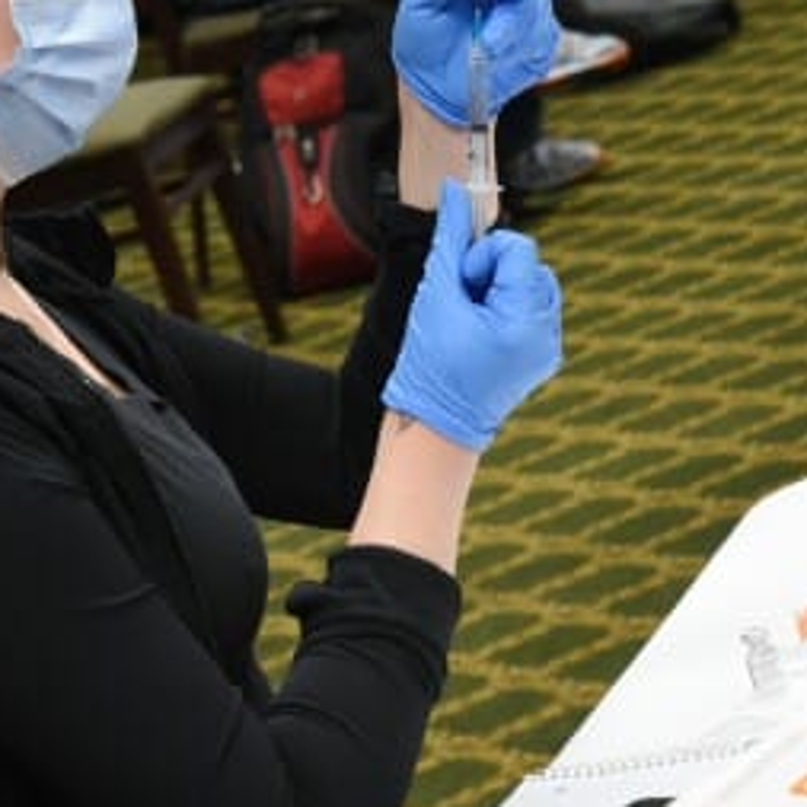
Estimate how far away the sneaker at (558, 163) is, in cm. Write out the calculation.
Edges: (509, 161), (606, 161)
True size across the line of sight ≈ 18.8 cm
Size in the image = 606 − 509 = 97 px
Focal length ≈ 3320 px
Depth = focal length × true size ÷ size in the image = 3320 × 18.8 ÷ 97 = 643.5 cm
